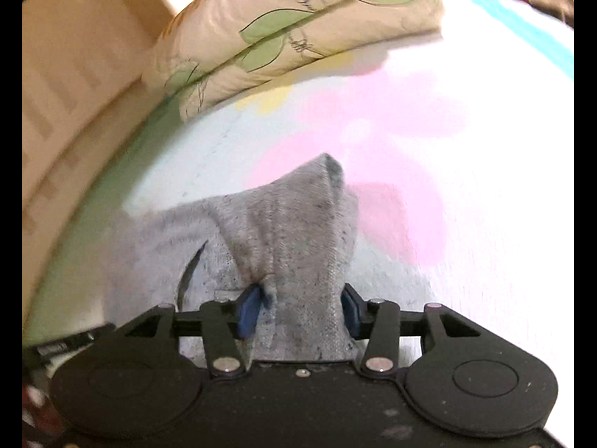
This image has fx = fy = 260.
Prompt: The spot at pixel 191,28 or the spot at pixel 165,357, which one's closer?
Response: The spot at pixel 165,357

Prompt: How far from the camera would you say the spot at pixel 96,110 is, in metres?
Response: Around 0.621 m

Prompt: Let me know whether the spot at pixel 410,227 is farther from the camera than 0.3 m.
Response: No

